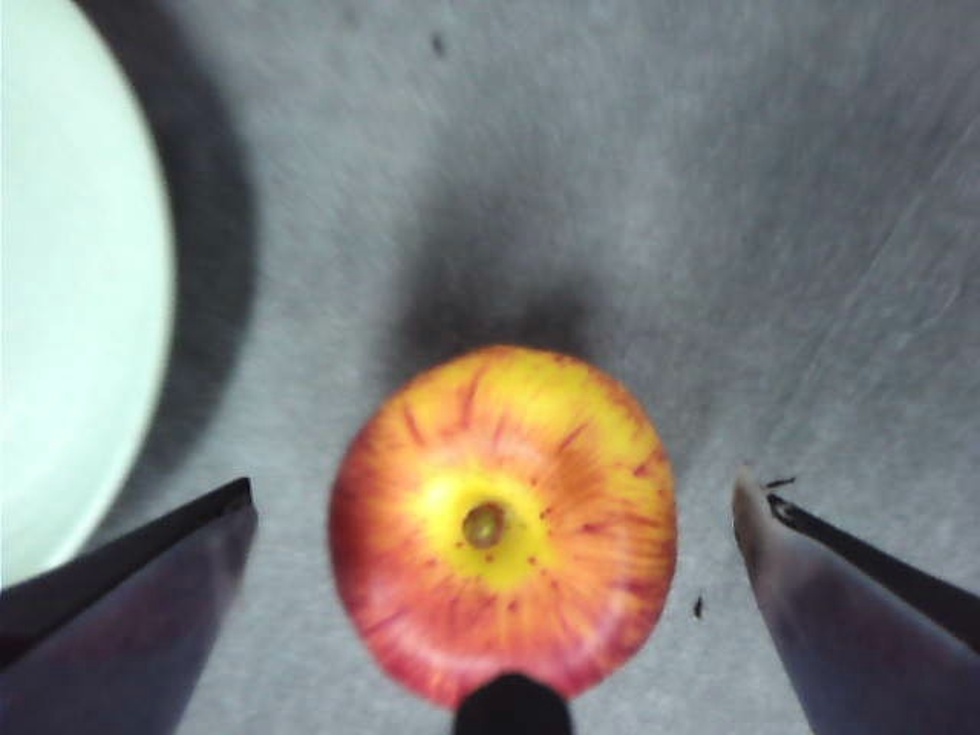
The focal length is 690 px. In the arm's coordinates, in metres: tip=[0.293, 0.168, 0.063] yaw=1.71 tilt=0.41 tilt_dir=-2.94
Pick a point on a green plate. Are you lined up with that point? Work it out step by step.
Green plate: pixel (69, 337)
Where the gripper would land: (501, 498)
Error right in the image: about -0.114 m
Error up in the image: about 0.034 m
Image right, in the arm's axes = (cos(yaw), sin(yaw)) = (cos(1.71), sin(1.71)) = (-0.139, 0.990)
Image up, in the arm's axes = (-sin(yaw), cos(yaw)) = (-0.990, -0.139)
Move = error right * image right + error up * image up = -0.114 * (-0.139, 0.990) + 0.034 * (-0.990, -0.139) = (-0.018, -0.118) m
Target = tip + move = (0.293, 0.168) + (-0.018, -0.118) = (0.275, 0.050) m
Distance to move = sqrt((-0.018)^2 + (-0.118)^2) = 0.119 m
Lined up (within 0.02 m)? 0.119 >= 0.02, so no
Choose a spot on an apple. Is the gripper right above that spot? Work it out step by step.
Apple: pixel (503, 522)
Where the gripper would land: (501, 498)
Error right in the image: about 0.001 m
Error up in the image: about -0.003 m
Image right, in the arm's axes = (cos(yaw), sin(yaw)) = (cos(1.71), sin(1.71)) = (-0.139, 0.990)
Image up, in the arm's axes = (-sin(yaw), cos(yaw)) = (-0.990, -0.139)
Move = error right * image right + error up * image up = 0.001 * (-0.139, 0.990) + (-0.003) * (-0.990, -0.139) = (0.003, 0.001) m
Target = tip + move = (0.293, 0.168) + (0.003, 0.001) = (0.296, 0.169) m
Distance to move = sqrt(0.003^2 + 0.001^2) = 0.003 m
Lined up (within 0.02 m)? 0.003 < 0.02, so yes
